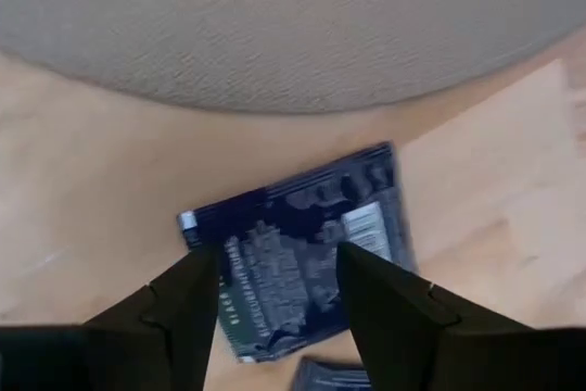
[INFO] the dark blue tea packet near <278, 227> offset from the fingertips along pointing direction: 1.0 centimetres
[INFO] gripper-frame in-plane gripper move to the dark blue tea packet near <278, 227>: left by 0.0 centimetres / up by 0.7 centimetres
